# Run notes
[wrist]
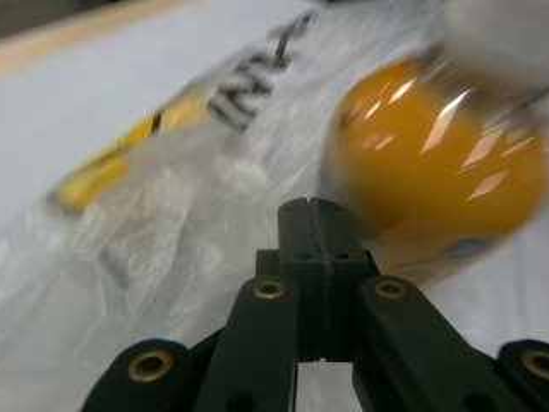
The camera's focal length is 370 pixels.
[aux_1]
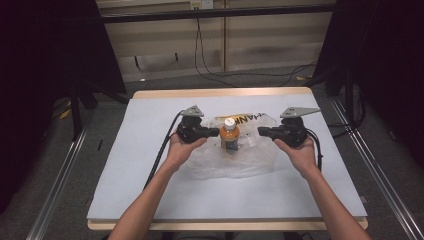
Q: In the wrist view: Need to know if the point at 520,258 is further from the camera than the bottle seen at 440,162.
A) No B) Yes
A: B
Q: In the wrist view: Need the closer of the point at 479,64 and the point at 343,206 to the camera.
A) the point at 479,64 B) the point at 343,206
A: A
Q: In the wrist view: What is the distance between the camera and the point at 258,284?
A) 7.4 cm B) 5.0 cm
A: A
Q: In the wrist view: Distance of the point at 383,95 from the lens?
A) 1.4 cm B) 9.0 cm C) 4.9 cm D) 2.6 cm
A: B
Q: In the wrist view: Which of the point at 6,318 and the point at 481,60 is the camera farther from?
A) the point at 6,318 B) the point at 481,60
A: A
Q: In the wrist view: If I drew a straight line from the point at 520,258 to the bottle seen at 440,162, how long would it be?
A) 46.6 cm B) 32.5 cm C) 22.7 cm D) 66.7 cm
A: C
